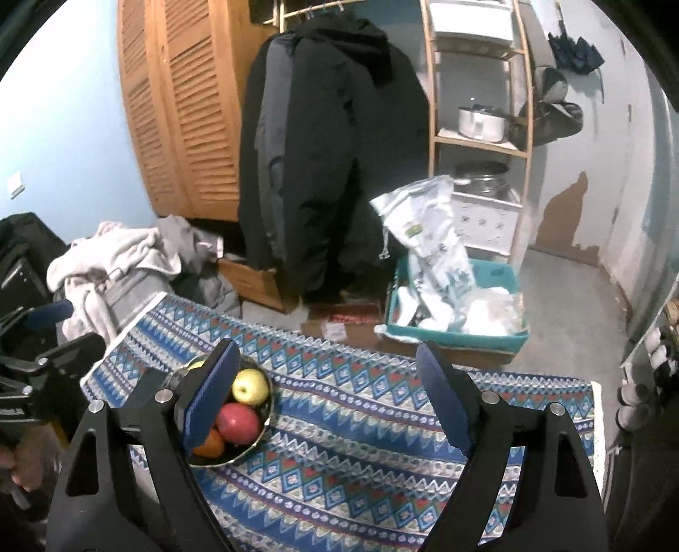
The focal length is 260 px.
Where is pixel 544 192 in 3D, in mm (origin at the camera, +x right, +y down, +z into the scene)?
(1235, -466, 1062)

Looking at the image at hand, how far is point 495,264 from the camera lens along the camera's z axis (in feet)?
2.12

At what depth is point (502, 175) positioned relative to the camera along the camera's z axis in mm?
636

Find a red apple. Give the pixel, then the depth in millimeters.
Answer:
(239,423), 334 millimeters

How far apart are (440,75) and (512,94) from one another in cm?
26.8

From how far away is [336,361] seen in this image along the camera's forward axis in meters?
0.45

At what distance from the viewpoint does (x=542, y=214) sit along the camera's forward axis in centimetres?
113.4

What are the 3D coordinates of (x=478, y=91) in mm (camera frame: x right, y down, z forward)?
(531, -647, 640)

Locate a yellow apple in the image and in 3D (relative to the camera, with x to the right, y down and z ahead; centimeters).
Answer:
(251, 386), at (-12.0, 17.3, 36.8)

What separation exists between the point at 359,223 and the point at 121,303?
702 millimetres

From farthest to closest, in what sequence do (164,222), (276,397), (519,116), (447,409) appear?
(164,222)
(519,116)
(276,397)
(447,409)

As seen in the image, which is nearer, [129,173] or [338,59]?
[338,59]

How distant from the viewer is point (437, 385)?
88 millimetres

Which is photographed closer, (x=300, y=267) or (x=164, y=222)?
(x=300, y=267)

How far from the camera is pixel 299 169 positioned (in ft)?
1.79

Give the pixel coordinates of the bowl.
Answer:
[257,442]

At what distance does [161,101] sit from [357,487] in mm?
1223

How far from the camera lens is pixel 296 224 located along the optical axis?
0.60 m

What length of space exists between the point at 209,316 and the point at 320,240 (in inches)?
13.20

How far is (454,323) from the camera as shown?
21.87 inches
